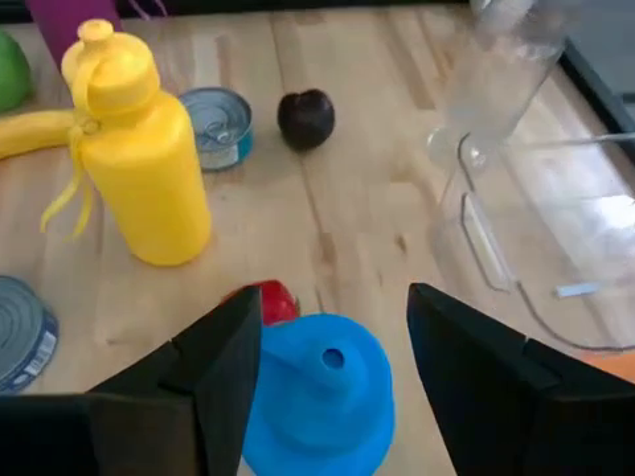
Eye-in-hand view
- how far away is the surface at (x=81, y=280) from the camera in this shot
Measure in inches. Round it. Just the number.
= 14
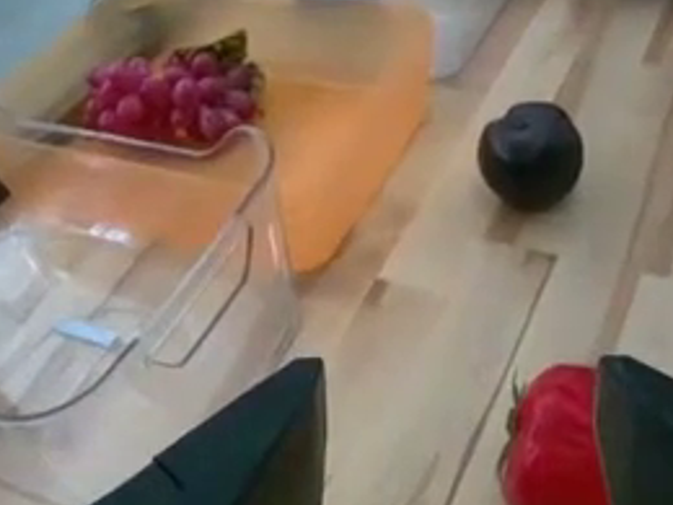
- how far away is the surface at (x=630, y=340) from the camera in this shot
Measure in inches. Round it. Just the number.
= 16
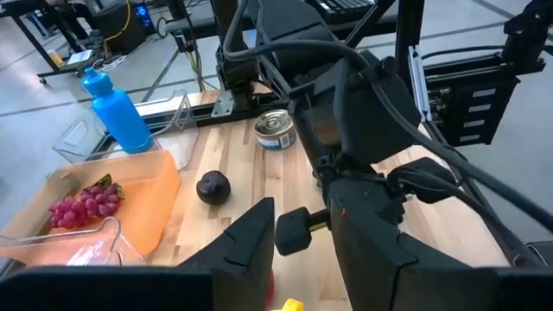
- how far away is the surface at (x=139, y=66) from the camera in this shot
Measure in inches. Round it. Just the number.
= 150
